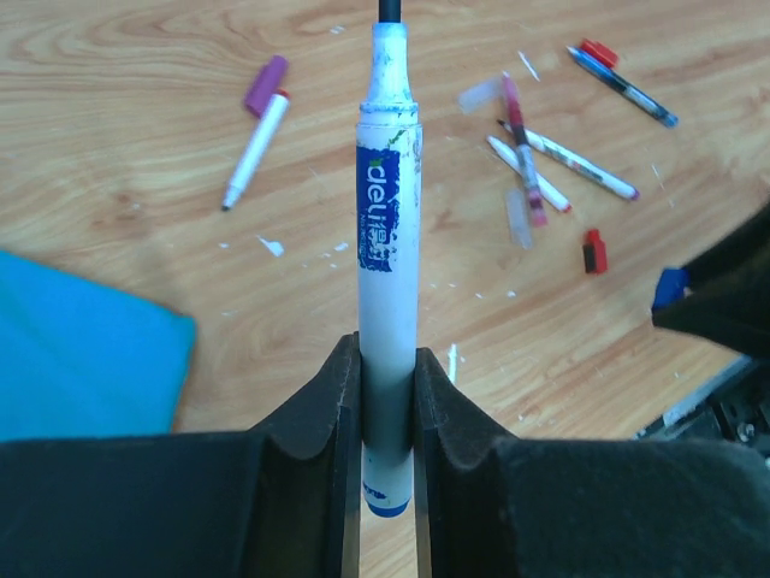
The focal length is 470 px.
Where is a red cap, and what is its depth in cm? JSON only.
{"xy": [590, 47], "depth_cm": 38.5}
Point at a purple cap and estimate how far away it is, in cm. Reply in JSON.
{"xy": [268, 78], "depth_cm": 28.8}
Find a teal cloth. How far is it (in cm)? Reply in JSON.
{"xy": [94, 358], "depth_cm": 21.6}
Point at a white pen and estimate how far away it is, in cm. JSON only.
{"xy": [277, 107], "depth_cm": 28.7}
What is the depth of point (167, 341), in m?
0.234
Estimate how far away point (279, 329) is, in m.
0.276
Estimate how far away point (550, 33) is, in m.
0.386
